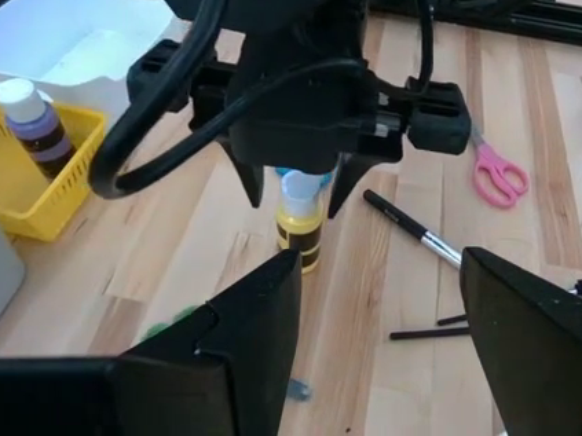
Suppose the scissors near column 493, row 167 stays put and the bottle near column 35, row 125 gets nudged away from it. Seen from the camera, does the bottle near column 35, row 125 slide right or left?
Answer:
Left
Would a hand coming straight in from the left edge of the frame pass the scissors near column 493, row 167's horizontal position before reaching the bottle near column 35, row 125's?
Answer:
No
